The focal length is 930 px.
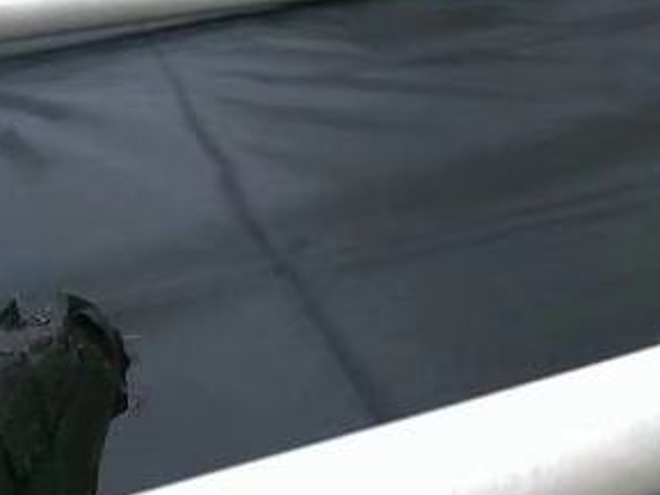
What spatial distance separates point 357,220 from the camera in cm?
34.2

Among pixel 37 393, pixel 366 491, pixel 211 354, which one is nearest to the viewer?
pixel 37 393

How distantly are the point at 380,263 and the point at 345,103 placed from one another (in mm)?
150

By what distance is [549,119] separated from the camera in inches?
16.37

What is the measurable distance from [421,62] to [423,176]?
0.13 meters

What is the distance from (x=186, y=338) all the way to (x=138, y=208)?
3.71 inches

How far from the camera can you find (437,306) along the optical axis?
0.29m

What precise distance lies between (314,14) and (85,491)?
0.51 metres

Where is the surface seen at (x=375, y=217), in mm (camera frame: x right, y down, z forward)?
(17, -11, 341)

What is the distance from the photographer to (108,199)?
0.36m

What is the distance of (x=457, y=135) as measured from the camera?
0.41 m

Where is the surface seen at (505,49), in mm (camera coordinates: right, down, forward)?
(94, -107, 495)

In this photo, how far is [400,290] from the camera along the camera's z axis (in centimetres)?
29.7

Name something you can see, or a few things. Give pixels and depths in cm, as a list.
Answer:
- leg (524, 452): 18.4 cm

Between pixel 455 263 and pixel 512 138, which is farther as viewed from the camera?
pixel 512 138

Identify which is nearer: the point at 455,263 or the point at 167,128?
the point at 455,263

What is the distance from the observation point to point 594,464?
185 millimetres

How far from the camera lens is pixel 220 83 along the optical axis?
472mm
